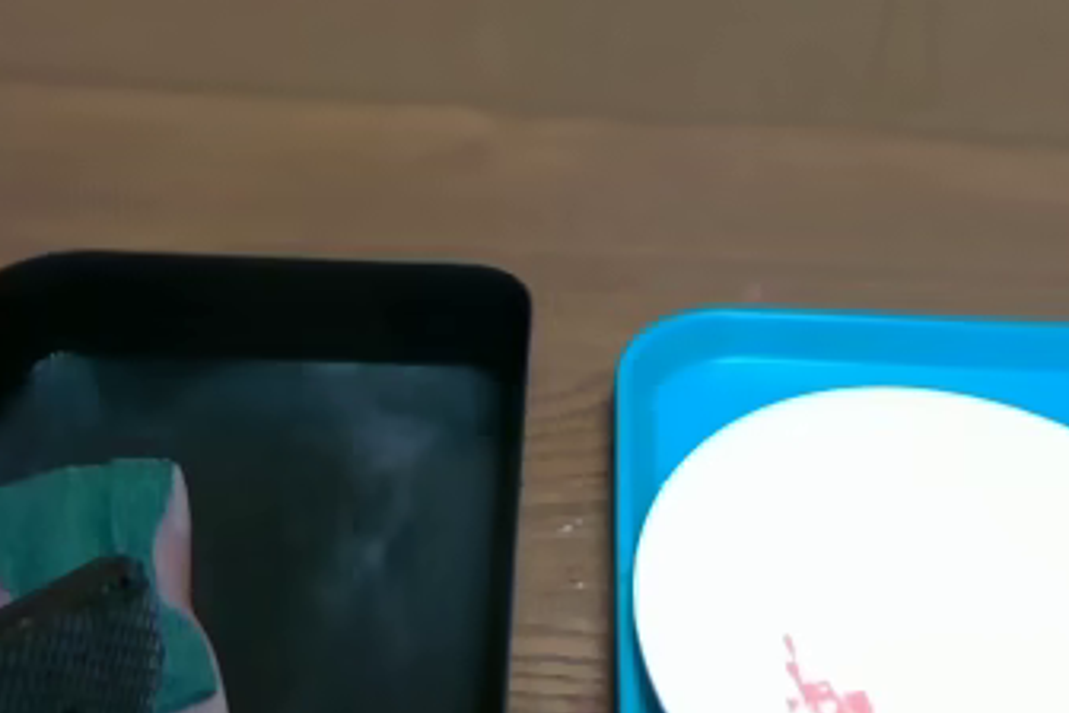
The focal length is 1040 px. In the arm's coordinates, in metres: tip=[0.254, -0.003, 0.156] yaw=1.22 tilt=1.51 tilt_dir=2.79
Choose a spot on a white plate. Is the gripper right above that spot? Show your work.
White plate: pixel (946, 600)
Spot straight below the gripper: below the picture
Gap right in the picture: about 0.101 m
Gap up in the picture: about 0.150 m
Picture right, in the arm's axes = (cos(yaw), sin(yaw)) = (cos(1.22), sin(1.22)) = (0.344, 0.939)
Picture up, in the arm's axes = (-sin(yaw), cos(yaw)) = (-0.939, 0.344)
Move = gap right * picture right + gap up * picture up = 0.101 * (0.344, 0.939) + 0.150 * (-0.939, 0.344) = (-0.106, 0.146) m
Goal = tip + move = (0.254, -0.003) + (-0.106, 0.146) = (0.148, 0.143) m
Distance to move = sqrt((-0.106)^2 + 0.146^2) = 0.180 m
Lined up (within 0.02 m)? 0.180 >= 0.02, so no
